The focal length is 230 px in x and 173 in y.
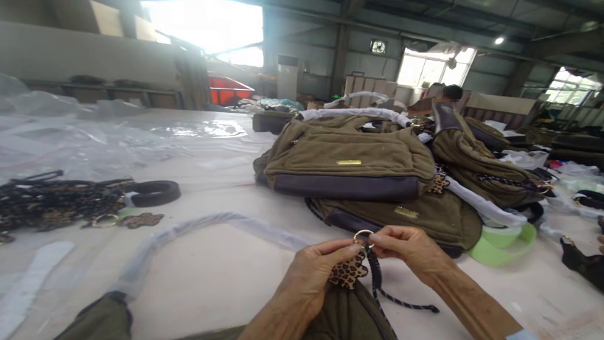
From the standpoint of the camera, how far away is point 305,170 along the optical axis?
1.422ft

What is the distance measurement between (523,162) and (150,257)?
128.2 cm

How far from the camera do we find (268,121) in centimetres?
116.4

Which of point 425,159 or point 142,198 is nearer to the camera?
point 425,159

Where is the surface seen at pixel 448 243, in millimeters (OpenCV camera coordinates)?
(258, 173, 365)

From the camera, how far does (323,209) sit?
1.346ft

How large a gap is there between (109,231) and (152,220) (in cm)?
5.9

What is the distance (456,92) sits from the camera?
1831mm

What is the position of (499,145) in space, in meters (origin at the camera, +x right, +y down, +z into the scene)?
(1.052, -0.175, 1.036)

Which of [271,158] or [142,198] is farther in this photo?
[142,198]

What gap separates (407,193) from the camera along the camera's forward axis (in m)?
0.373

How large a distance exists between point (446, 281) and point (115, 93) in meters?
2.883

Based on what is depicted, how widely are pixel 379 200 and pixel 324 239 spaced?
137mm

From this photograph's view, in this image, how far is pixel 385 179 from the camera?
0.377m

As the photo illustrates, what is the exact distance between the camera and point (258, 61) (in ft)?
23.553

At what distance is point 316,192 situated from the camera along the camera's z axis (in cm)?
42.2

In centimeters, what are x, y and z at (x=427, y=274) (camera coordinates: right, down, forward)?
(15.6, 17.3, 26.3)

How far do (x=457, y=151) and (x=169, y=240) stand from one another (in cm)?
55.8

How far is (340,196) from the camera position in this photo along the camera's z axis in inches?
16.27

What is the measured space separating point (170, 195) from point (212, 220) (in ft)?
0.542
